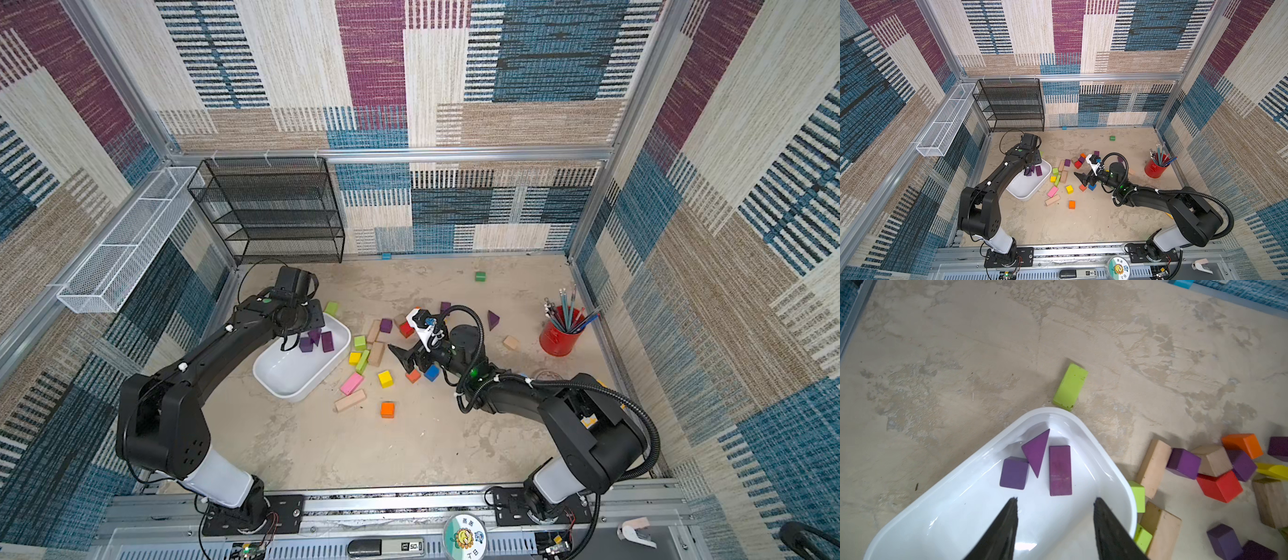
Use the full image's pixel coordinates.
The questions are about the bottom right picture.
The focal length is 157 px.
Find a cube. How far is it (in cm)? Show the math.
Pixel: (1014, 473)
Endpoints: (1001, 470), (1026, 475)
Size in the image = √((1026 - 1001)² + (475 - 470)²) = 25 px
True size ≈ 2.9 cm
Distance = focal length · true size / size in the image = 157 · 2.9 / 25 = 18.2 cm
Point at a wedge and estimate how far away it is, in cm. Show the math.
Pixel: (1037, 449)
Endpoints: (1021, 447), (1044, 453)
Size in the image = √((1044 - 1021)² + (453 - 447)²) = 24 px
True size ≈ 2.7 cm
Distance = focal length · true size / size in the image = 157 · 2.7 / 24 = 17.7 cm
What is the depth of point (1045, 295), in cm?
24.6
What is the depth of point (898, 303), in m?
0.228
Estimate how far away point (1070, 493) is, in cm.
19.9
